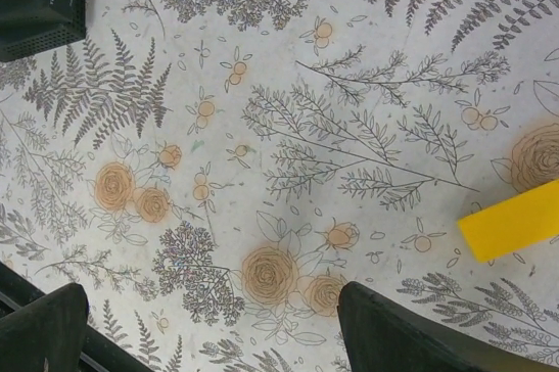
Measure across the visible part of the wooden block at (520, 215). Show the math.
Physical size ≈ 2.4 cm
Endpoints: (513, 197), (532, 243)
Size in pixels = √((532 - 513)² + (243 - 197)²) = 50 px
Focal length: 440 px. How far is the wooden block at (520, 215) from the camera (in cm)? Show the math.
Depth = focal length · physical size / size in pixels = 440 · 2.4 / 50 = 21.1 cm
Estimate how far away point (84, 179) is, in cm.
37.0
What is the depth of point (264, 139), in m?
0.302
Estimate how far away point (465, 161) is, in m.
0.249
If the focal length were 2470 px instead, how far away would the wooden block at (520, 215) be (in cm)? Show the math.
Depth = focal length · physical size / size in pixels = 2470 · 2.4 / 50 = 118.6 cm
